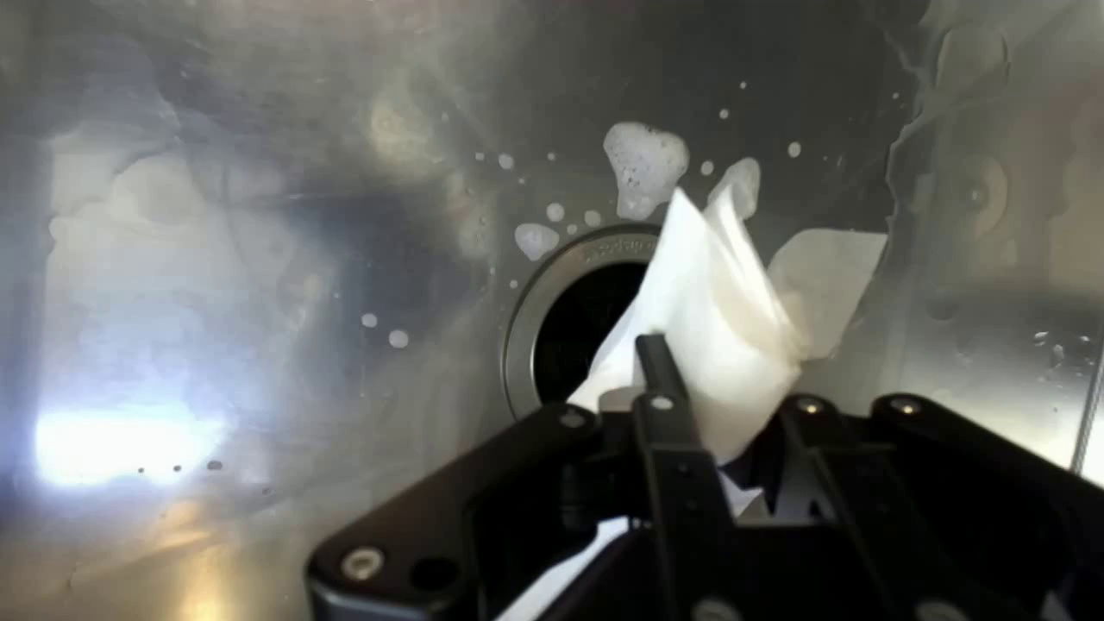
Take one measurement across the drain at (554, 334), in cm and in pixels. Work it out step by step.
Physical span ≈ 9.0 cm
Edge pixels: (511, 407), (620, 227)
Span in the image = √((620 - 511)² + (407 - 227)²) = 210 px
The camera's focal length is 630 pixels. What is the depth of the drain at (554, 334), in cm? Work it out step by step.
Depth = focal length × physical span / span in the image = 630 × 9.0 / 210 = 27.0 cm
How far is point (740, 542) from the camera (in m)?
0.08
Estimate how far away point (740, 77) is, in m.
0.28
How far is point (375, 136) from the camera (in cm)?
23.7
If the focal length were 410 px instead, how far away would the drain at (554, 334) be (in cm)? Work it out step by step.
Depth = focal length × physical span / span in the image = 410 × 9.0 / 210 = 17.6 cm
